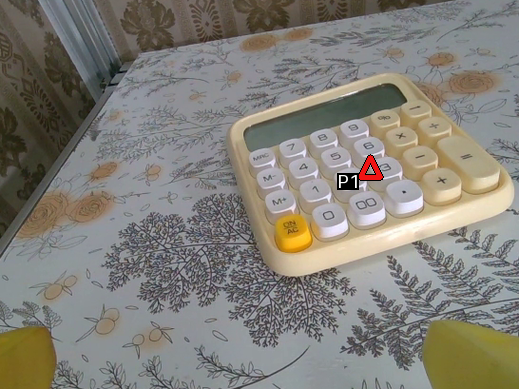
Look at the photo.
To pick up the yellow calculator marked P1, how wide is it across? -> 12.4 cm
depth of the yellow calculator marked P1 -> 19.1 cm
